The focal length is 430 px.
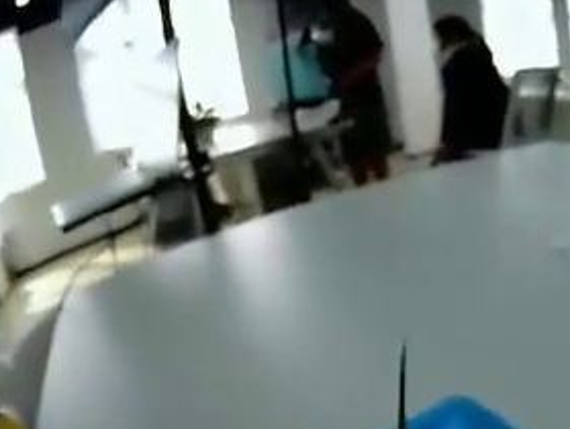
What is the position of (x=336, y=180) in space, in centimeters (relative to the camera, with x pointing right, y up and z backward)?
(29.4, 19.7, -253.2)

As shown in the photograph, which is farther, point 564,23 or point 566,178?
point 564,23

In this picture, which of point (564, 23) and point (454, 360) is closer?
point (454, 360)

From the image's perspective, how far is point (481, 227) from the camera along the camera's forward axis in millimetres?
538

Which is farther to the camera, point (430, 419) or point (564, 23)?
point (564, 23)

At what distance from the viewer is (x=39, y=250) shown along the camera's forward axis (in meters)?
3.79

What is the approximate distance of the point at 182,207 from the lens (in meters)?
2.32

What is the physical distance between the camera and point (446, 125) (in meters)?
1.73

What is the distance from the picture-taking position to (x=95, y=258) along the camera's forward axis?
3574 millimetres

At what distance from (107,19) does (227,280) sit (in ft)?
13.05

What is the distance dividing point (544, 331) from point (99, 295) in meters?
0.60

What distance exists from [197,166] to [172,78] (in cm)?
21.3

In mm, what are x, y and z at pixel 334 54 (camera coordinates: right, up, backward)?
(232, 900, -2309)

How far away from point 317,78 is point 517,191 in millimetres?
1386

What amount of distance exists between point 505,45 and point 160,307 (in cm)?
498.0

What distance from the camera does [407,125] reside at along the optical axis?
4.08 m

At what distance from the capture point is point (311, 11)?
5.901 ft

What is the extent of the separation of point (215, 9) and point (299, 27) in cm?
246.1

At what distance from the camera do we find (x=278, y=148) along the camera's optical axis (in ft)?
6.86

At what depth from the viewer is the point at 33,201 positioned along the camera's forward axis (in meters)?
3.70

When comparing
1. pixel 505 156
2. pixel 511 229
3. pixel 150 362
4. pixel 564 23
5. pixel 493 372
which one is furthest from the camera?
pixel 564 23

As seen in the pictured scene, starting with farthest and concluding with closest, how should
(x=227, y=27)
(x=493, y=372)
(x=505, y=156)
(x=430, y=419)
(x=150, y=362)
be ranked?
(x=227, y=27)
(x=505, y=156)
(x=150, y=362)
(x=493, y=372)
(x=430, y=419)

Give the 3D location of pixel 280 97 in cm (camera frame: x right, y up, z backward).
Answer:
(-3.8, 55.8, -202.6)
